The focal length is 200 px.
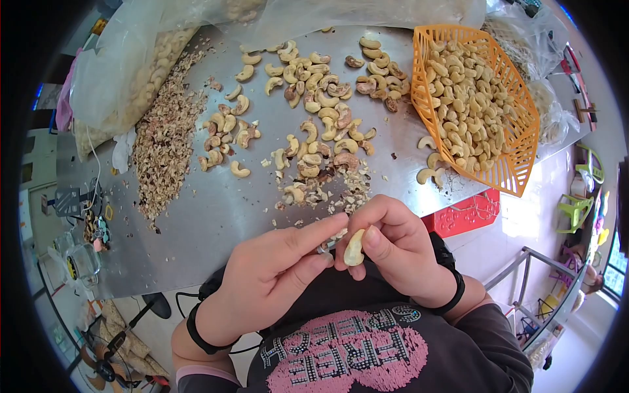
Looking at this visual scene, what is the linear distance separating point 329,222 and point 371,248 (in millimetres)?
35

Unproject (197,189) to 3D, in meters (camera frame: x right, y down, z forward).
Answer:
(-0.172, -0.025, 0.227)

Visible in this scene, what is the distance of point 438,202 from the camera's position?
0.782 feet

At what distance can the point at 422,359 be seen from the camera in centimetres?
13.7

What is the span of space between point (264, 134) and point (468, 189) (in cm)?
28.5

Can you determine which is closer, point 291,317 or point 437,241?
point 437,241

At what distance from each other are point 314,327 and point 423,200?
8.17 inches

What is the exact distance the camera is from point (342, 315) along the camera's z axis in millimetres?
227

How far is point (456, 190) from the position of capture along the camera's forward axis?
23.6 cm

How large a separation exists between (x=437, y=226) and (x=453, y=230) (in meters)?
0.061

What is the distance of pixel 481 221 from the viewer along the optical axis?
1.570 feet

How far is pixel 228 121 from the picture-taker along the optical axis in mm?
204

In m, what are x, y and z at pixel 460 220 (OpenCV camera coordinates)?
(0.371, 0.034, 0.473)

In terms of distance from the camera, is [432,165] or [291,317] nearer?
[432,165]

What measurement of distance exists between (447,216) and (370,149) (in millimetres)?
382

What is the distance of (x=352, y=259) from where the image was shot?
141 millimetres

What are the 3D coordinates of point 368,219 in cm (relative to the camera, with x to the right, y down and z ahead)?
(3.0, 0.8, 14.3)

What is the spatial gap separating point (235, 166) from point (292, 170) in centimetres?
6.8

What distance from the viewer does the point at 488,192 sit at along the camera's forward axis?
45.1cm

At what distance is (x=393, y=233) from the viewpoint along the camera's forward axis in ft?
0.514
